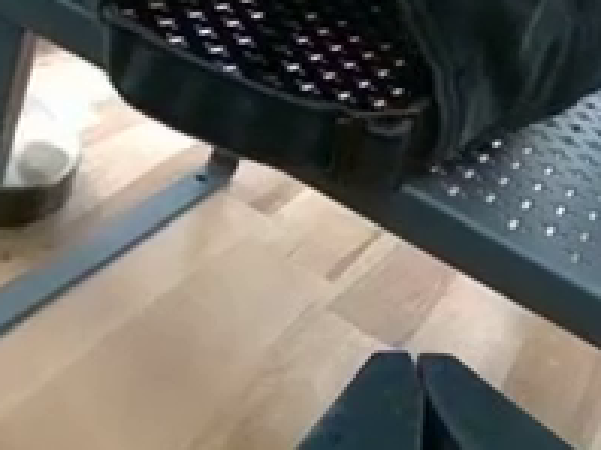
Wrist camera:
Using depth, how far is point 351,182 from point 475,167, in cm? 4.5
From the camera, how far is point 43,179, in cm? 41.7
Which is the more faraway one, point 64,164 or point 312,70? point 64,164
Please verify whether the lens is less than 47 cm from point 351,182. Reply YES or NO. YES
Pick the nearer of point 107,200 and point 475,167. point 475,167
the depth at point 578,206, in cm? 26.3
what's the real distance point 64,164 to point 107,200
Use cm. 2.7
